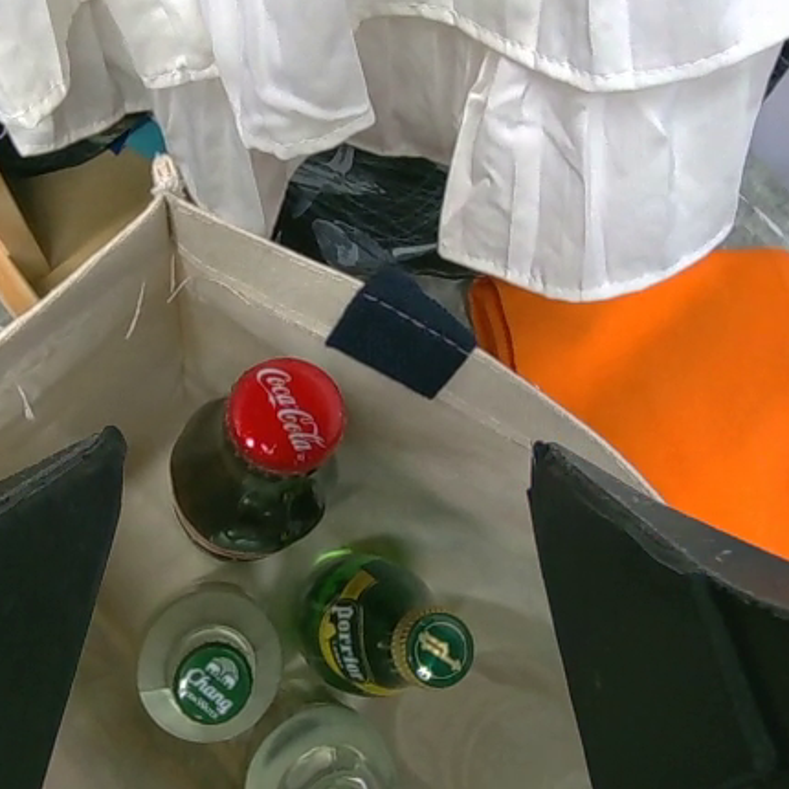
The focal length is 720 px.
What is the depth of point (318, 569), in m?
0.402
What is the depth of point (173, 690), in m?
0.249
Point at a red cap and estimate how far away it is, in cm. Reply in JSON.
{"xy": [283, 417], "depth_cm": 16.1}
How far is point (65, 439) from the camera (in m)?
0.249
